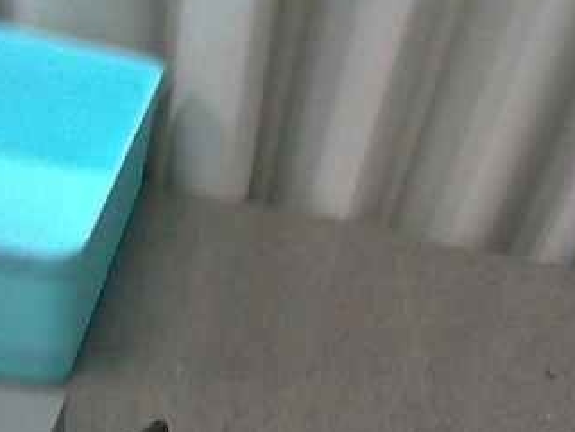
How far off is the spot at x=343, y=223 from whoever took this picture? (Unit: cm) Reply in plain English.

60.8 cm or so.

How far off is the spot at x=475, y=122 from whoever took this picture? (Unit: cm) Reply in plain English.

58.7 cm or so.

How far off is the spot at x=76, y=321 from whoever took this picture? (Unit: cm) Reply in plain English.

39.3 cm or so.

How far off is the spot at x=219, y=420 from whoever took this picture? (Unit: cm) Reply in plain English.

40.7 cm or so.

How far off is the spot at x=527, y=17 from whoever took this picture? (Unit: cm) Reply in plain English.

52.9 cm or so.

